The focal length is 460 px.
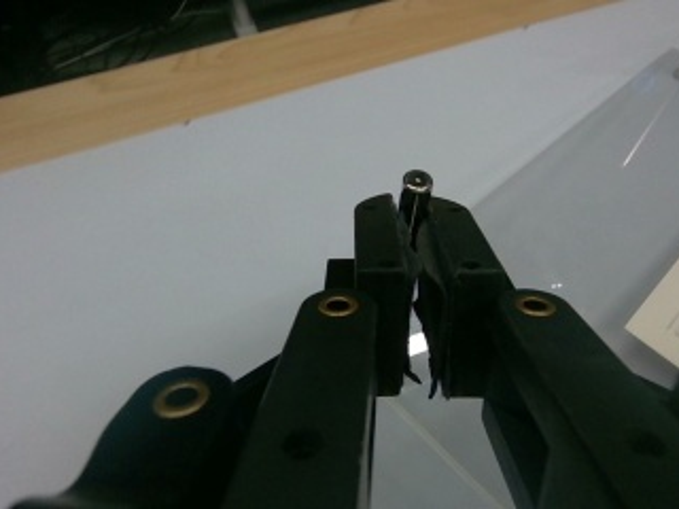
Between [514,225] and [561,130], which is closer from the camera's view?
[514,225]

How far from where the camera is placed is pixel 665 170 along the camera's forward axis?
0.194 m

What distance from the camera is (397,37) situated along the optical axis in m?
0.307

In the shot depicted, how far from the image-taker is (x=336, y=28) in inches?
12.54

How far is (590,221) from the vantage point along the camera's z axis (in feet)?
0.595

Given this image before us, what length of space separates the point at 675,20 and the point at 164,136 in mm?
302

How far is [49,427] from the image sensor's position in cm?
15.6

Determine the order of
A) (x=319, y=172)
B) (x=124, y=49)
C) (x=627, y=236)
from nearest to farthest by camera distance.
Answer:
(x=627, y=236), (x=319, y=172), (x=124, y=49)

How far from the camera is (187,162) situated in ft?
0.732

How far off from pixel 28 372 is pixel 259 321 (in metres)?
0.080

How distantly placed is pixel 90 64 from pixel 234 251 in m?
1.638

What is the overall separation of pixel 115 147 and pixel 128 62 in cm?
150.2

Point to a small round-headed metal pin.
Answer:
[414,189]

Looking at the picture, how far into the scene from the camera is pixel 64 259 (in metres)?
0.195

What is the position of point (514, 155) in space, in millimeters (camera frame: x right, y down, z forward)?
(81, -46, 207)

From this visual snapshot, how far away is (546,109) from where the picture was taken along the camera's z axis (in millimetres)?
224

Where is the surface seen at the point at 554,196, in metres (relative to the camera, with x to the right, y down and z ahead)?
(0.093, -0.025, 0.191)

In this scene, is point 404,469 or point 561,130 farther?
point 561,130
